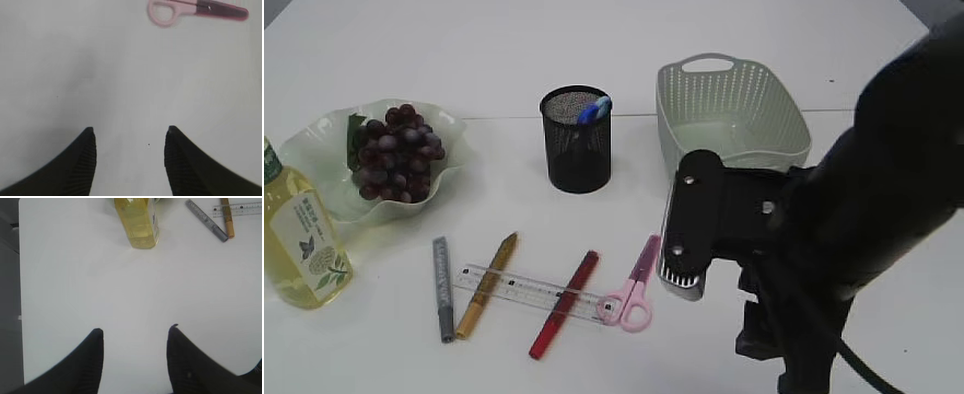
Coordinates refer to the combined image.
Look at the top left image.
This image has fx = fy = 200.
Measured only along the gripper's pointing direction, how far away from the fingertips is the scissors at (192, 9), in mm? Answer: Looks like 138 mm.
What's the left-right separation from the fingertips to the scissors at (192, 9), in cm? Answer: It comes to 7.2 cm to the right.
